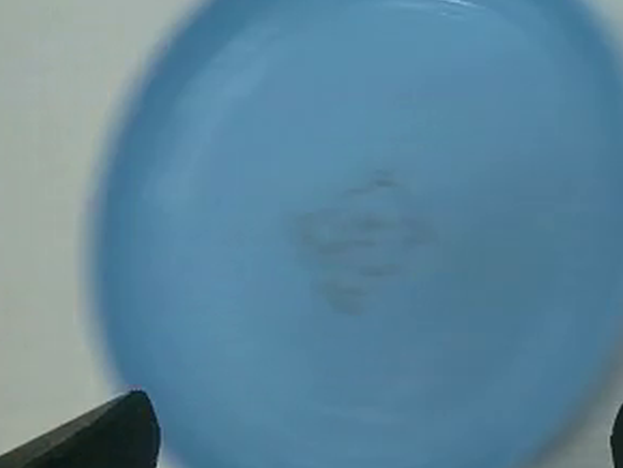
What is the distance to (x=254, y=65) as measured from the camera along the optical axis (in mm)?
325

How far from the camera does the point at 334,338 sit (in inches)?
11.42

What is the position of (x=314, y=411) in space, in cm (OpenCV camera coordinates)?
(0.1, 6.1, 28.5)

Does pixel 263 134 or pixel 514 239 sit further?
pixel 263 134

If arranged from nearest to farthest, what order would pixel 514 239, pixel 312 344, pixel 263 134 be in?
1. pixel 514 239
2. pixel 312 344
3. pixel 263 134

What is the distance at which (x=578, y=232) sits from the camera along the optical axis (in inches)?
9.77

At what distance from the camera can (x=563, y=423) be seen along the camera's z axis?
0.246 metres

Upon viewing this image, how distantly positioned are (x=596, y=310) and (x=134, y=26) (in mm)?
243

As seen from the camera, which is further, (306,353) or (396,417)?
(306,353)

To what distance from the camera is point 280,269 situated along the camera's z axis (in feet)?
1.011

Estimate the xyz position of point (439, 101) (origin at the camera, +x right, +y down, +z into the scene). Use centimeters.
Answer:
(4.4, -4.4, 28.8)

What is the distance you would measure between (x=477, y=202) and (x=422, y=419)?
0.073 metres

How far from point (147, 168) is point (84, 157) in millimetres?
63

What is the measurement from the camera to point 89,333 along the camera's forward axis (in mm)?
356

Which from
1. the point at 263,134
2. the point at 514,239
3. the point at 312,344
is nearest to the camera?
the point at 514,239

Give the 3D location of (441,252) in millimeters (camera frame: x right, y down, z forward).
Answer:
(43, 6, 276)

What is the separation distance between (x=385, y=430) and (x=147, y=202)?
0.128 metres

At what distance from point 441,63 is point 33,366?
0.699ft

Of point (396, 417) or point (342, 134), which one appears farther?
point (342, 134)

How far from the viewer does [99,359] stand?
35.0cm

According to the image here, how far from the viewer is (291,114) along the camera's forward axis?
1.044ft

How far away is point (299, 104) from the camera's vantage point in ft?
1.040

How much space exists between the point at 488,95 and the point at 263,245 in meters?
0.097
